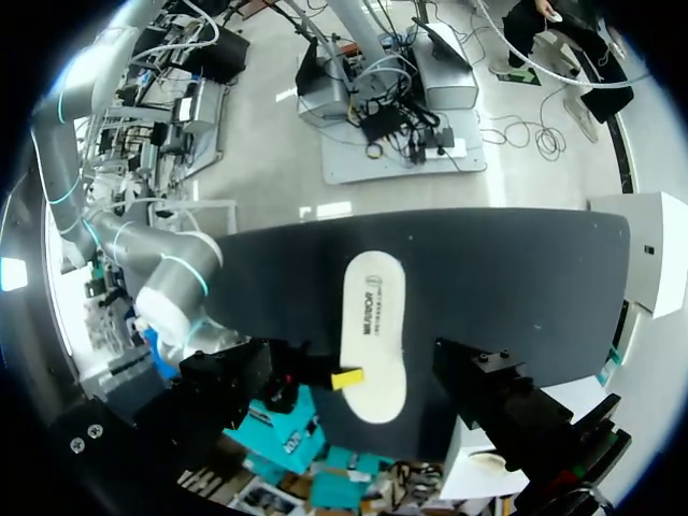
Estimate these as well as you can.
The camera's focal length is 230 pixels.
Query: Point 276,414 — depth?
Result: 40.8 centimeters
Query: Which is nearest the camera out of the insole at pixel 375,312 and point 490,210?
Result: The insole at pixel 375,312
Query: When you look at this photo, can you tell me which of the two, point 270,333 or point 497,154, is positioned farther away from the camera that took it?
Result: Point 497,154
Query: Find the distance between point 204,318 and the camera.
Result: 32.1 centimeters
